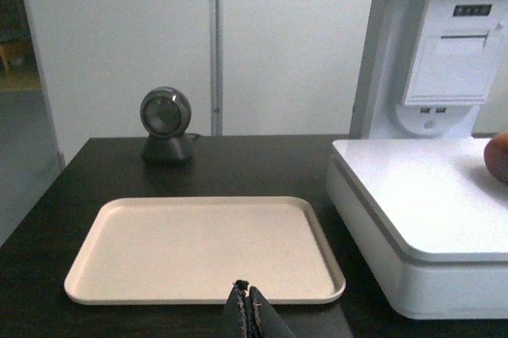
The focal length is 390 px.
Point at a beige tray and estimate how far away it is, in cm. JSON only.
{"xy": [151, 251], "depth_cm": 48.7}
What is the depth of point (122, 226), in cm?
53.6
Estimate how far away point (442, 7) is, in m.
0.512
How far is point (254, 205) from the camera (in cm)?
57.6
